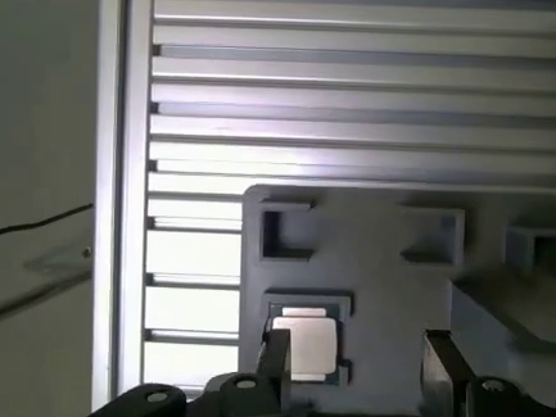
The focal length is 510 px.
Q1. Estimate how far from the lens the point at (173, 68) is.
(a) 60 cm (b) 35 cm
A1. b

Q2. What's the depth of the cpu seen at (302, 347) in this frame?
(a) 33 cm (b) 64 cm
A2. a

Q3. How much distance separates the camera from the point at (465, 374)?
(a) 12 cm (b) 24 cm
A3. a

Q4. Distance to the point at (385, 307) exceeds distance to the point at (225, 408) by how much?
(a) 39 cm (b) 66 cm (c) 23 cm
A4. c

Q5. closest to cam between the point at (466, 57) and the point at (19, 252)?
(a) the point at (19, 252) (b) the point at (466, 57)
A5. b

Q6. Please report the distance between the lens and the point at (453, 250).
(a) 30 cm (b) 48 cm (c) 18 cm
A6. a

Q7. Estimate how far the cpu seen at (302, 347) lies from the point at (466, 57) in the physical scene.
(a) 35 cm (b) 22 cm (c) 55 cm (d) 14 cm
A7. b

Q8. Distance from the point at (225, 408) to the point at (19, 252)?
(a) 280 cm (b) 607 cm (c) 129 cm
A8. c

